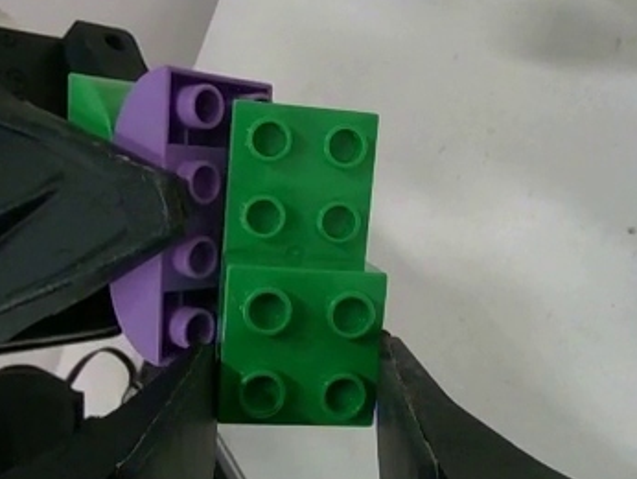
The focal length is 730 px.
[request] What's the grasp width for the green square brick at [302, 163]?
[reply] about 3 cm
[request] What's the 3D distance the green square brick at [302, 163] to the small green plastic brick at [302, 328]?
[reply] about 3 cm
[request] The small green plastic brick at [302, 328] is how far from the camera?
[reply] about 14 cm
